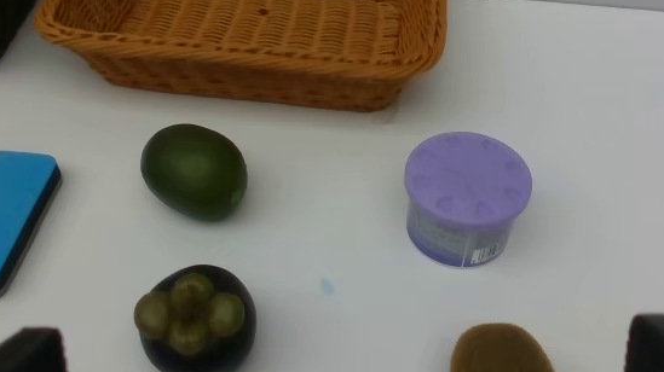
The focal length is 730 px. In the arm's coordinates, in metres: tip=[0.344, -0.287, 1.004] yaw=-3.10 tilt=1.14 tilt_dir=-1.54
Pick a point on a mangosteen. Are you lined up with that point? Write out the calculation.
Mangosteen: pixel (192, 323)
Going straight down, the gripper lands: below the picture
Offset right in the picture ≈ -0.060 m
Offset up in the picture ≈ 0.141 m
Picture right, in the arm's axes = (cos(yaw), sin(yaw)) = (cos(-3.10), sin(-3.10)) = (-0.999, -0.042)
Picture up, in the arm's axes = (-sin(yaw), cos(yaw)) = (0.042, -0.999)
Move = offset right * picture right + offset up * picture up = -0.060 * (-0.999, -0.042) + 0.141 * (0.042, -0.999) = (0.066, -0.138) m
Goal = tip + move = (0.344, -0.287) + (0.066, -0.138) = (0.410, -0.425) m
Distance to move = sqrt(0.066^2 + (-0.138)^2) = 0.153 m
Lined up (within 0.02 m)? 0.153 >= 0.02, so no
